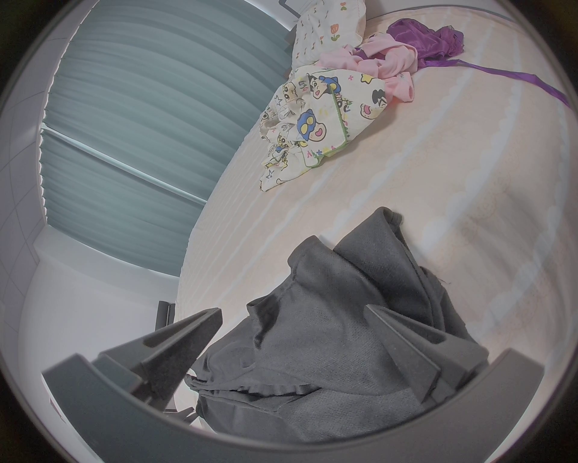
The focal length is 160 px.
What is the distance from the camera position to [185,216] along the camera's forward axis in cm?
156.7

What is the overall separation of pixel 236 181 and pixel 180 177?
3.665 feet

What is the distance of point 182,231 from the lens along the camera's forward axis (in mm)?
1686

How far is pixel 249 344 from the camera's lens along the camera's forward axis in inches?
7.58

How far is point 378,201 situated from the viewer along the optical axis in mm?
141

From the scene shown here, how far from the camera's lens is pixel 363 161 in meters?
0.17

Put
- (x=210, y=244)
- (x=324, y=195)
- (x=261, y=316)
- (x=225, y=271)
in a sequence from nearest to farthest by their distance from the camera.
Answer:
(x=261, y=316)
(x=324, y=195)
(x=225, y=271)
(x=210, y=244)

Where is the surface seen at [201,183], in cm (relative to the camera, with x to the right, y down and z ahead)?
(-87.8, -48.1, 140.8)

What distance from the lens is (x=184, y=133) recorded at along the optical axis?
3.480 feet

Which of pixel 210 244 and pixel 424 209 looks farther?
pixel 210 244

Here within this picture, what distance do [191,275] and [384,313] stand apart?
0.87 meters

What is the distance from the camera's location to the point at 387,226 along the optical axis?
106mm

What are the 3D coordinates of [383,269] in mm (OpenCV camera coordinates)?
(69, 28, 102)

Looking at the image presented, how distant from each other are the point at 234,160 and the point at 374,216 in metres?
1.00

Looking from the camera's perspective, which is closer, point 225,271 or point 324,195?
point 324,195

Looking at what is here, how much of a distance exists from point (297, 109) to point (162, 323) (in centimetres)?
259.1

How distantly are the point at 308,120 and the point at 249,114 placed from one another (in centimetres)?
134.1

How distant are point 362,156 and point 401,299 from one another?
0.539 feet

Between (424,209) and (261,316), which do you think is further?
(261,316)

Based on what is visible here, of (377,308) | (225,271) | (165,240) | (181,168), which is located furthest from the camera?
(165,240)

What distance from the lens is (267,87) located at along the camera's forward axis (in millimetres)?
1025

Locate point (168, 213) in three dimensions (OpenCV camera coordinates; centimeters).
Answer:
(-134.2, -20.2, 147.3)

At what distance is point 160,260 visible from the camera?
1.83 metres
